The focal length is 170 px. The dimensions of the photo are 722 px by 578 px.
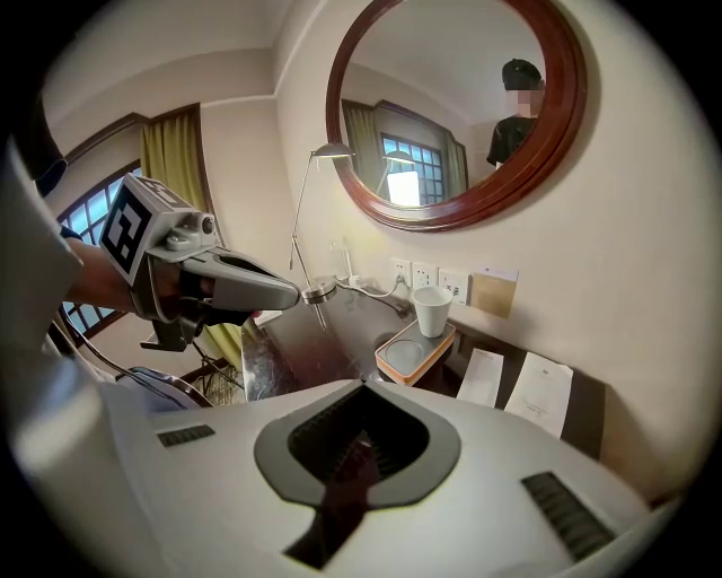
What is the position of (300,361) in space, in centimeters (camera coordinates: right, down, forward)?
(-16.3, 18.3, 41.2)

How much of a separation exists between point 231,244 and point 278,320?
0.858 metres

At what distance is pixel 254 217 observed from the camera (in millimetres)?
1065

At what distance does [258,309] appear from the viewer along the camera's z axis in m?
0.137

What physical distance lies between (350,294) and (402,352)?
423mm

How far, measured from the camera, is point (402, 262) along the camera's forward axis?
0.545 m

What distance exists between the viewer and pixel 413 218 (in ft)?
1.387

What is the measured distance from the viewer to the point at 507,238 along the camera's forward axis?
27.5 cm

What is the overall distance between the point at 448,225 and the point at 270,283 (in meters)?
0.379

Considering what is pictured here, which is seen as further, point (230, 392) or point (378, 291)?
point (230, 392)

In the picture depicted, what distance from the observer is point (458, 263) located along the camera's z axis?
39.0cm

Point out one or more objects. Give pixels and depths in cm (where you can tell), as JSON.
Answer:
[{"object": "papers", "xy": [538, 395]}, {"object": "cup", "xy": [432, 311], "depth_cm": 31.1}, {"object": "tray", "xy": [411, 351], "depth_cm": 33.7}]

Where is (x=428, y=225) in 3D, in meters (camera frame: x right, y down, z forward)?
(0.163, -0.167, 0.394)

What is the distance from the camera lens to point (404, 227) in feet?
1.498

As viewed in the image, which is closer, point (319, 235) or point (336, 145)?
point (336, 145)

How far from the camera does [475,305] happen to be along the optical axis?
1.270 ft

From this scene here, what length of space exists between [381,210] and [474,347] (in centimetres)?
46.3

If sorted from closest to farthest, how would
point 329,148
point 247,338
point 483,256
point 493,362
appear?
point 493,362 < point 483,256 < point 329,148 < point 247,338
